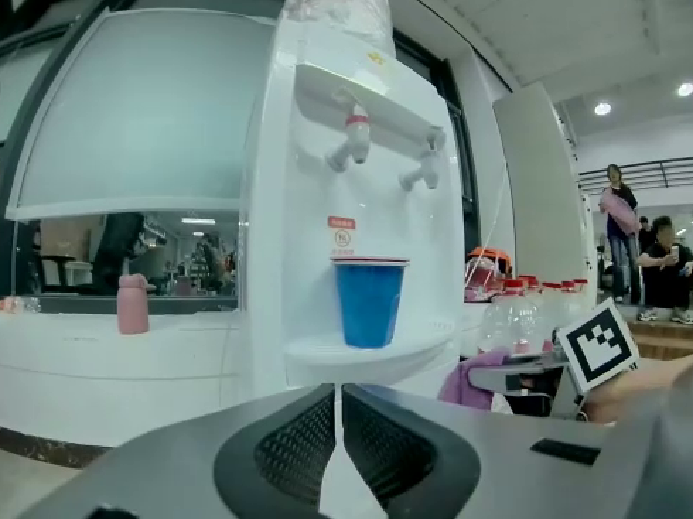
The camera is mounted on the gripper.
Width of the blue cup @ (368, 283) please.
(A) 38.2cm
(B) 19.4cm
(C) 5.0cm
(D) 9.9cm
(C)

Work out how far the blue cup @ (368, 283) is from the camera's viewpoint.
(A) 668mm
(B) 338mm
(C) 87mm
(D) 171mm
(D)

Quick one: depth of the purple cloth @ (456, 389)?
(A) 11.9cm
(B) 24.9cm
(B)

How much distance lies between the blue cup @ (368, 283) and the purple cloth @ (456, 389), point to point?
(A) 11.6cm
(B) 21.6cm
(B)

